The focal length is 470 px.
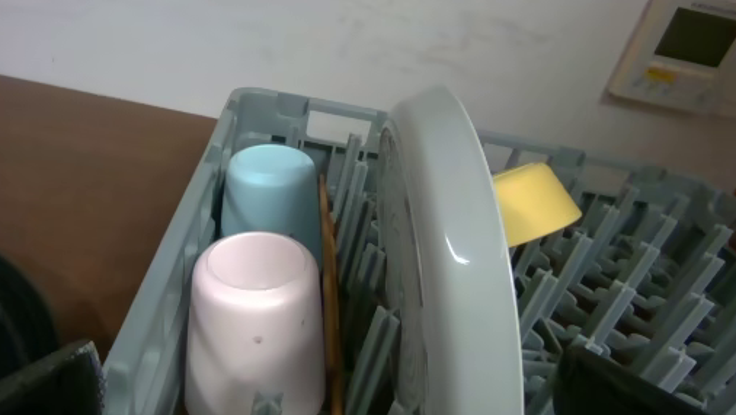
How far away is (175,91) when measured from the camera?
0.578 m

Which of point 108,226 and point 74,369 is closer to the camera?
point 74,369

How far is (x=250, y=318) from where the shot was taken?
0.646 feet

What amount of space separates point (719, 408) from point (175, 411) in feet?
1.148

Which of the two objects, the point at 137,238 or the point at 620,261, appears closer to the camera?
the point at 137,238

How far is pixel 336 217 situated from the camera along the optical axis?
1.386ft

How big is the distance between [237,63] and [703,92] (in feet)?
1.871

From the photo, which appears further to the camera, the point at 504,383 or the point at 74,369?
the point at 504,383

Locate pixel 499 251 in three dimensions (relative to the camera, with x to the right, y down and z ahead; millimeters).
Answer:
(37, 12, 139)

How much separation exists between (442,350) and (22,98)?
600 millimetres

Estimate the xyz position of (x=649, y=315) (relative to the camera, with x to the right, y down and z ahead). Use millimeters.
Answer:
(249, 96, 444)

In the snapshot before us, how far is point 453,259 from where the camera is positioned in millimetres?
141

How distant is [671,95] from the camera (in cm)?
60.6

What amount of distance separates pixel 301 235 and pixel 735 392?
0.313 m

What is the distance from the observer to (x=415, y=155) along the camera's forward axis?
0.538ft

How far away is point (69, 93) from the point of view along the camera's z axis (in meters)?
0.557

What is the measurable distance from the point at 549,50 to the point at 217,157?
439 millimetres

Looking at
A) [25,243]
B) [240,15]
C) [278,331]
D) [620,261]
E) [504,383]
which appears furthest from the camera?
[240,15]

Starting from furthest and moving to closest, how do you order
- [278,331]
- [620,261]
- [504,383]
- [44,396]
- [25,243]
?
[620,261] → [25,243] → [278,331] → [504,383] → [44,396]

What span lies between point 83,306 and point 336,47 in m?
0.399

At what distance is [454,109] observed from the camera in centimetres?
17.0

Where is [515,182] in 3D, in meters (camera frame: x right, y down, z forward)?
(0.104, -0.018, 0.345)

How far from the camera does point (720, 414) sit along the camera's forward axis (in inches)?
13.21
